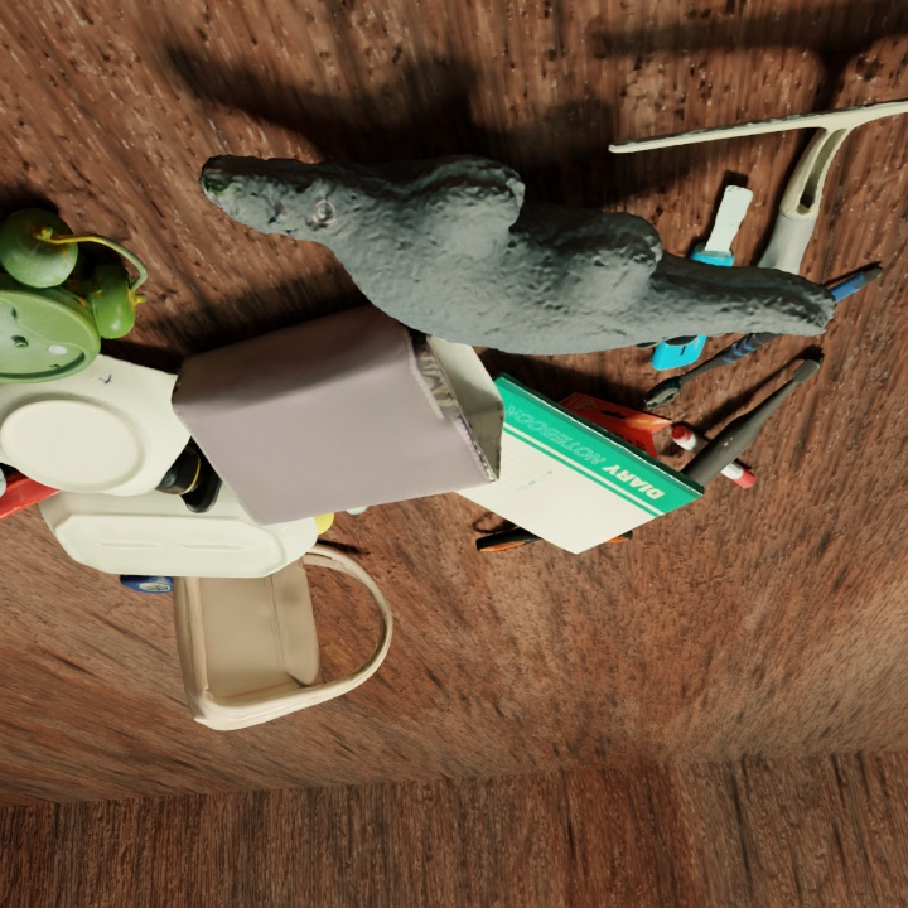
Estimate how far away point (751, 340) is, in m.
0.81
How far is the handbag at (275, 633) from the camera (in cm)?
120.5
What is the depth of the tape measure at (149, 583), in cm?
129.0
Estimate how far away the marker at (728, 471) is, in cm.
102.7
